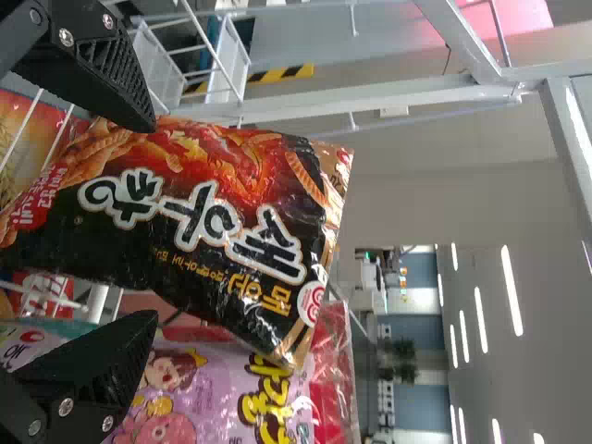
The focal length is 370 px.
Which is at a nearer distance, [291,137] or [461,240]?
[291,137]

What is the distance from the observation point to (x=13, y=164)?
0.248 m

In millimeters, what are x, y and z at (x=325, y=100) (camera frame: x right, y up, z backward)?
(21, 101, -307)

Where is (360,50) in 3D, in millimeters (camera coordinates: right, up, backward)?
(283, 800, -1709)

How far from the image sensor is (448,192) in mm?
1514

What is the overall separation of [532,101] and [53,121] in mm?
1567

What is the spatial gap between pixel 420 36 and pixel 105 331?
1.853 m

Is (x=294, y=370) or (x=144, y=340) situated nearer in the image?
(x=144, y=340)

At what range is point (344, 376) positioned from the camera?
210 millimetres

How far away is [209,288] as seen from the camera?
19.3 centimetres

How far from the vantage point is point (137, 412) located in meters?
0.163

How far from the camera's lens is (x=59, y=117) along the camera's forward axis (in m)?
0.275

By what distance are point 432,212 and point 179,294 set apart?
1602 mm

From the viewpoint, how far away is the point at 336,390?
0.202 meters

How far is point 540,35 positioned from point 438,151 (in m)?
0.693

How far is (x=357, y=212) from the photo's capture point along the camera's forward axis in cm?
173.2

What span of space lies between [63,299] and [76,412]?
191 millimetres

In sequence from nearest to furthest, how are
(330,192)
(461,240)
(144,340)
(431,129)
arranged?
1. (144,340)
2. (330,192)
3. (431,129)
4. (461,240)

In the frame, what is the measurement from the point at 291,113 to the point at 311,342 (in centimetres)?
19.7

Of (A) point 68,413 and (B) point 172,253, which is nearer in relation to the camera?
(A) point 68,413

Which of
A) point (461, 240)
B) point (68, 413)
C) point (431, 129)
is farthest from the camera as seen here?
point (461, 240)

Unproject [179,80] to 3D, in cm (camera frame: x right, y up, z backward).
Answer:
(-63.3, 73.4, -191.0)

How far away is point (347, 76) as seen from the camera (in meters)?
1.695
